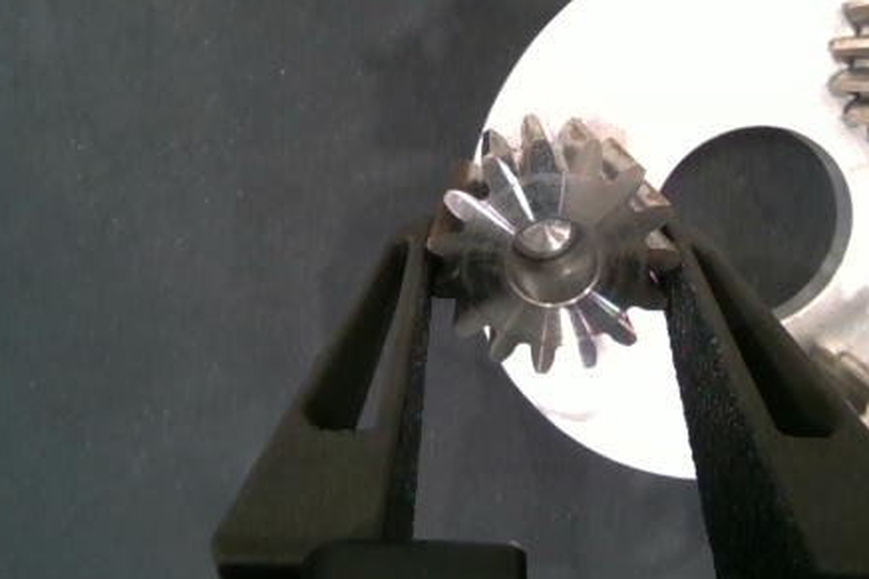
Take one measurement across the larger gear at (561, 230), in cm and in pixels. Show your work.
True span ≈ 4.0 cm
Edges: (488, 327), (622, 151)
Span in the image = √((622 − 488)² + (327 − 151)²) = 221 px
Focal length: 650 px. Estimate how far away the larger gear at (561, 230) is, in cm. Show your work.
Depth = focal length × true span / span in the image = 650 × 4.0 / 221 = 11.8 cm
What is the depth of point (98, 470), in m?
0.174
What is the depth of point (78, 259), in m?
0.158
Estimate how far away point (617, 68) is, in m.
0.144
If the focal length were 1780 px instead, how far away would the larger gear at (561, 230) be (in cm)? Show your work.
Depth = focal length × true span / span in the image = 1780 × 4.0 / 221 = 32.2 cm
